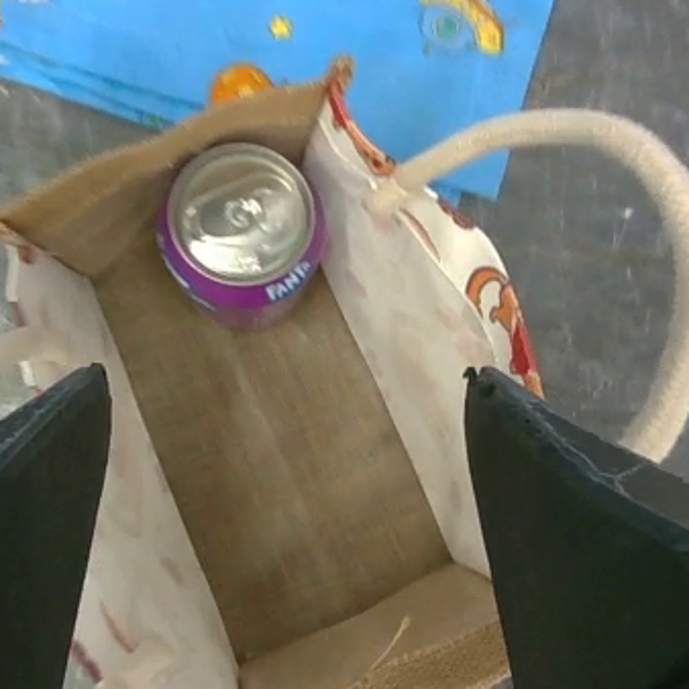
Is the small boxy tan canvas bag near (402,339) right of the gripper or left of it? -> right
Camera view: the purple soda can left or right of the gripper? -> left
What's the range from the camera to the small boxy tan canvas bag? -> approximately 34.6 cm
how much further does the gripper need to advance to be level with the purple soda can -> approximately 12.7 cm
